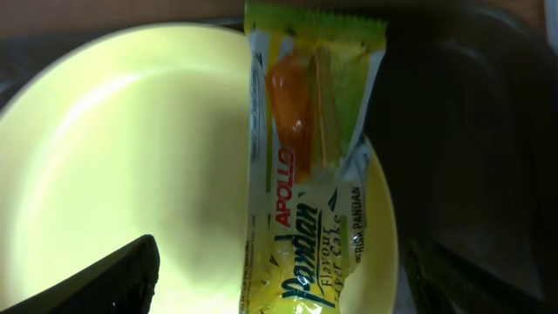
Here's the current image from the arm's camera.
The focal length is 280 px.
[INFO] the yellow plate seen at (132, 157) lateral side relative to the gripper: Left
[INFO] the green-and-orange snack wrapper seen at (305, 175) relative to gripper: Right by 1.1 cm, up by 2.0 cm and forward by 2.3 cm
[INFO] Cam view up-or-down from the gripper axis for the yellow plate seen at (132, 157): Up
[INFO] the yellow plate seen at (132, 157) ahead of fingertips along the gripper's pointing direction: 5.5 cm
